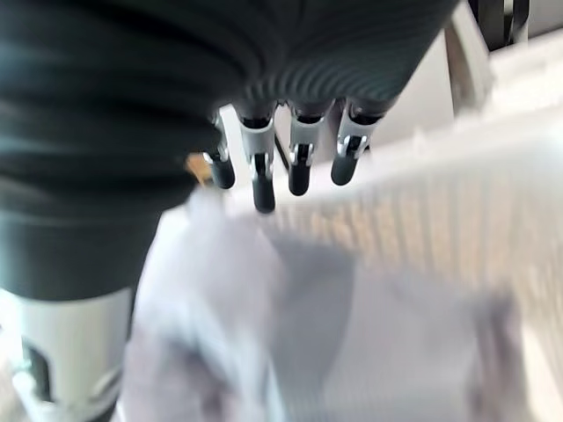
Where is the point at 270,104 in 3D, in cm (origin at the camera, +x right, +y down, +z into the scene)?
(0.1, -4.3, 10.0)

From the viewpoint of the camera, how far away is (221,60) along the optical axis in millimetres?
53

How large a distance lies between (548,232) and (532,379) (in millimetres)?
111

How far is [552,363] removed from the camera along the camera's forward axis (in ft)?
0.615

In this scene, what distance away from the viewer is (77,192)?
0.050 metres

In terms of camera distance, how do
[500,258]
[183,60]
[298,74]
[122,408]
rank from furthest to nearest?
[500,258] > [122,408] > [298,74] > [183,60]

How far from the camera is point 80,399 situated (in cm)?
7.1

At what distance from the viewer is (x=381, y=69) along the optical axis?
72 millimetres

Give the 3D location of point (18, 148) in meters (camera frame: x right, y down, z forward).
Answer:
(-0.040, -0.012, 0.045)

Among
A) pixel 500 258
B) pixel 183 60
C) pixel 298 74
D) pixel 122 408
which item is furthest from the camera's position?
pixel 500 258

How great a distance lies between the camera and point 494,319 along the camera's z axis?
0.193 meters

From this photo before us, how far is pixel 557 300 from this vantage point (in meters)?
0.210

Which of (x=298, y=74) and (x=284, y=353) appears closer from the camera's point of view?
(x=298, y=74)

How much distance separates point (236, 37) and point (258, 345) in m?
0.163

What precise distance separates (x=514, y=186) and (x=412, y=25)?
0.756 ft

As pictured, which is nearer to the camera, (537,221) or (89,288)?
(89,288)

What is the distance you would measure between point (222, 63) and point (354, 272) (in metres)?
0.179

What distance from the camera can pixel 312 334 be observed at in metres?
0.177

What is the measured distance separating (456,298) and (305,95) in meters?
0.193

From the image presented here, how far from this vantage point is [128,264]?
65 millimetres

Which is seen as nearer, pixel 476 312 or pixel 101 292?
pixel 101 292

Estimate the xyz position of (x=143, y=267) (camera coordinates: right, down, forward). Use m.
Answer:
(-0.032, 0.011, 0.071)

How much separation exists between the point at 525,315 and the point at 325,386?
17.2 cm
